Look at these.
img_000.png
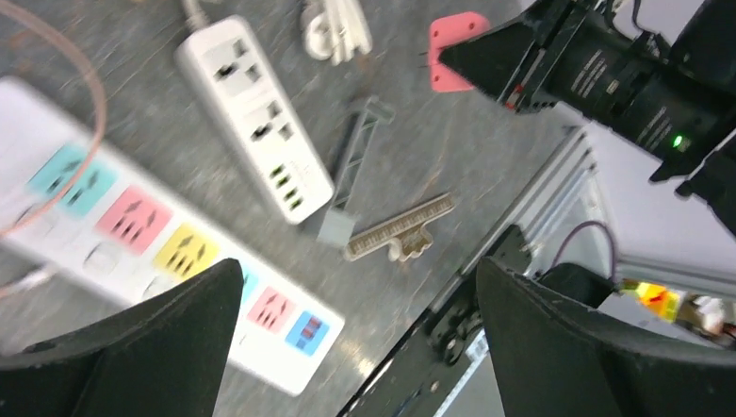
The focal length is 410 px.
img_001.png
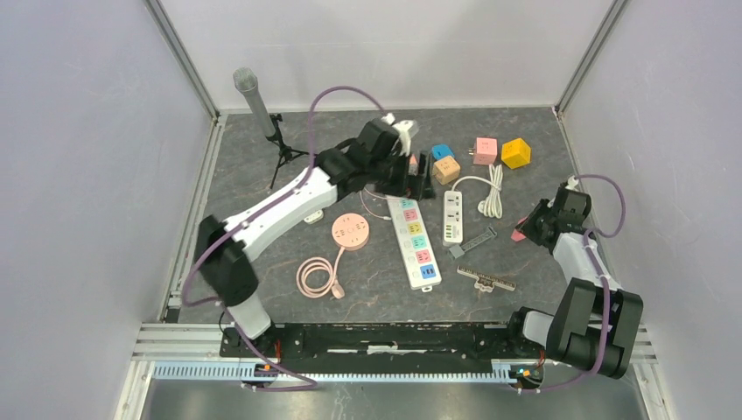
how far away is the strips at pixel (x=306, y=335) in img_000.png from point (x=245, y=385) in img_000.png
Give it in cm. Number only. 7.2
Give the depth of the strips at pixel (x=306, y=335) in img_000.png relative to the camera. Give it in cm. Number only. 35.1
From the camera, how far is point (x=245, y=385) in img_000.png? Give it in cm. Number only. 35.6
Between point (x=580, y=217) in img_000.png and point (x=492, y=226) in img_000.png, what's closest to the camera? point (x=492, y=226) in img_000.png
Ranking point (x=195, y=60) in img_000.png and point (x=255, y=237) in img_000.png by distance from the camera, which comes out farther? point (x=255, y=237) in img_000.png
